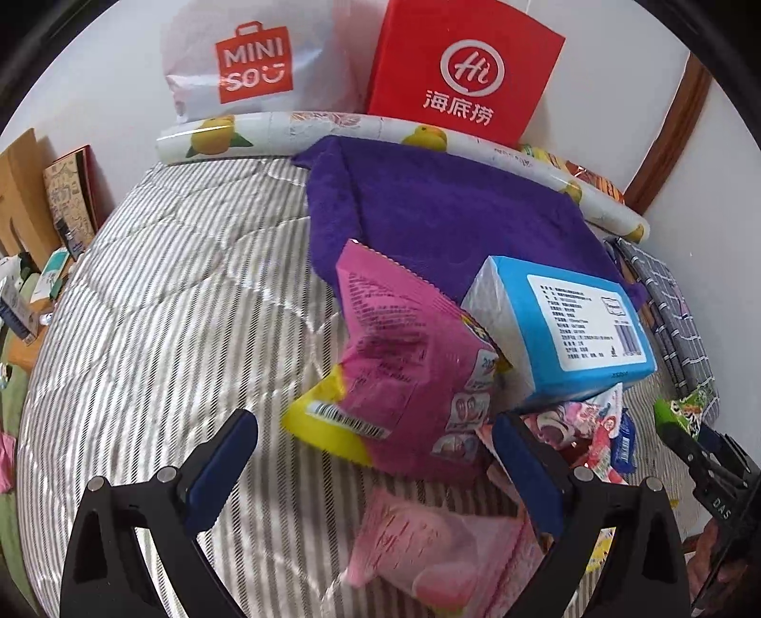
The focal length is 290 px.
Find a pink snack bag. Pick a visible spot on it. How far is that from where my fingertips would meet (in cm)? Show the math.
Where the fingertips would meet: pixel (375, 406), depth ≈ 13.1 cm
Pink snack bag: pixel (418, 365), depth ≈ 12.0 cm
Forward = object depth - fingertip depth = 12.0 - 13.1 = -1.1 cm
Right of the fingertips ≈ 1.8 cm
Down from the fingertips ≈ -2.0 cm
Straight-line distance = √(forward² + right² + down²) = √((-1.1)² + 1.8² + (-2.0)²) = 2.9 cm
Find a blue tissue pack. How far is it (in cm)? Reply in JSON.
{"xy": [569, 333], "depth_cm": 14.0}
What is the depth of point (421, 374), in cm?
11.9
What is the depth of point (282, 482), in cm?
12.7
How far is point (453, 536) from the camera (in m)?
0.10
